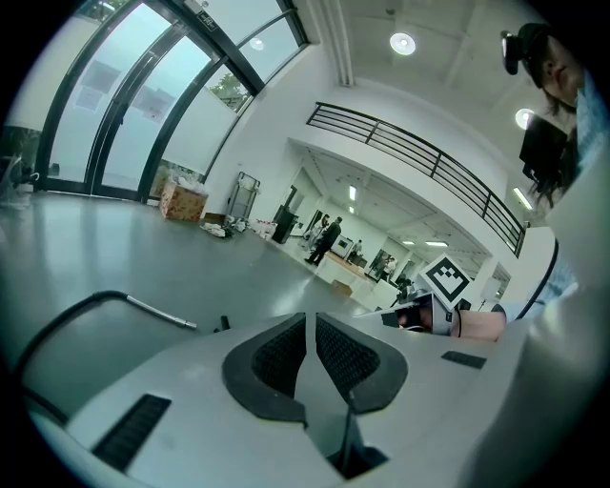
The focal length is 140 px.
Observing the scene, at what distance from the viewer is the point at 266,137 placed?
8.176 feet

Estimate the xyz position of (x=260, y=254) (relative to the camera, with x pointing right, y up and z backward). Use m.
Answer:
(-0.832, -0.170, -2.422)

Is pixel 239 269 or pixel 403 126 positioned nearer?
pixel 239 269

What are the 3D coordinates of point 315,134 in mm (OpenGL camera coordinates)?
(140, 2453, -2778)

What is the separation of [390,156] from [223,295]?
3.489m

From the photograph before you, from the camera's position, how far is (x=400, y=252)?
719.2 cm

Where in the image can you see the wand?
[163,313]

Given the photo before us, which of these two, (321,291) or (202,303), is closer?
(202,303)

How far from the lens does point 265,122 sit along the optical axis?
7.321 ft

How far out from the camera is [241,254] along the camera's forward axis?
79.82 inches

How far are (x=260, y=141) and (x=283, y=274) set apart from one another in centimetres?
260.0

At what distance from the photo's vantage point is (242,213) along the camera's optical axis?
9.769 ft

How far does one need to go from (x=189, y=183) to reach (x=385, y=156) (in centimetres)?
348.4

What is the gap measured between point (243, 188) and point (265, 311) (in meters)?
2.469

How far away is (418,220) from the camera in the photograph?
3829 millimetres

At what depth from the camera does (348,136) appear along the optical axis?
108.25 inches

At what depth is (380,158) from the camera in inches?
97.00

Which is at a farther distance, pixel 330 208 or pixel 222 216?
pixel 330 208
